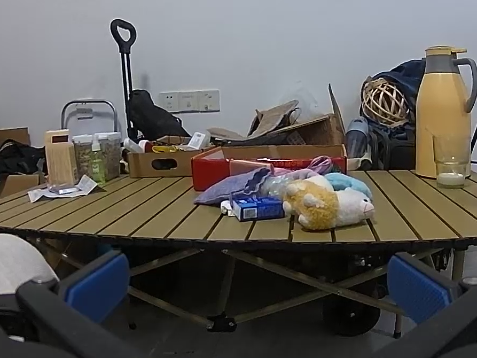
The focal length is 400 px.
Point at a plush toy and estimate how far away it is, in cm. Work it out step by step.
Position in the image: (310, 199)
Edge pixels: (284, 210), (363, 194)
Size in pixels = √((363 - 284)² + (210 - 194)²) = 81 px
Physical size ≈ 12.3 cm
Distance from the camera = focal length × physical size / size in pixels = 400 × 12.3 / 81 = 60.7 cm
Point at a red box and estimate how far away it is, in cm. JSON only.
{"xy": [212, 165], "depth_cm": 84.8}
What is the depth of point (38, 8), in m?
1.65
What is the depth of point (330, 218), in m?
0.56
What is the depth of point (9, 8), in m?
1.67
